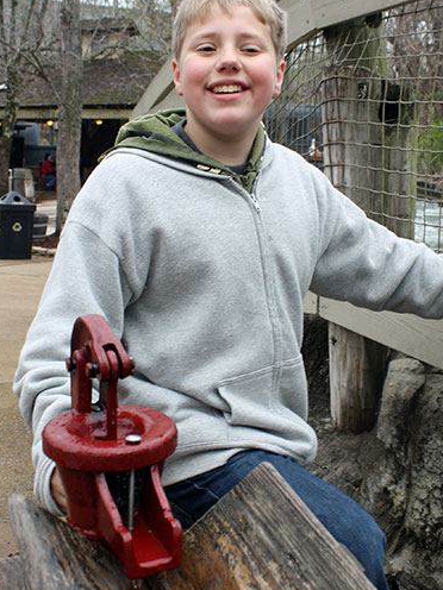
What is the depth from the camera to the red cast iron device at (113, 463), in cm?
111.2
